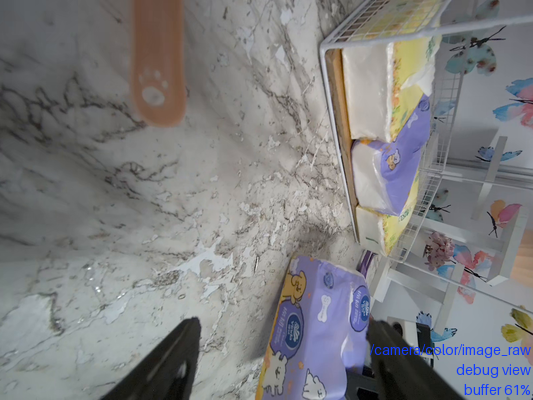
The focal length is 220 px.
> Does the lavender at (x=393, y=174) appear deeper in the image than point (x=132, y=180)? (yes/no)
yes
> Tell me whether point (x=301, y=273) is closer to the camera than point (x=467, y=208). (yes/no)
yes
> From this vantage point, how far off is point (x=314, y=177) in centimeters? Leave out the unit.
24.3
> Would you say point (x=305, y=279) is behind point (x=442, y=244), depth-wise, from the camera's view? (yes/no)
no
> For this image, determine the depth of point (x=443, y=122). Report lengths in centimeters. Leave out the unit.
60.8
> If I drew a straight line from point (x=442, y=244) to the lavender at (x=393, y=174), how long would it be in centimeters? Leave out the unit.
46.6
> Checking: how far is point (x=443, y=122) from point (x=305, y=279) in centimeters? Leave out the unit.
67.4
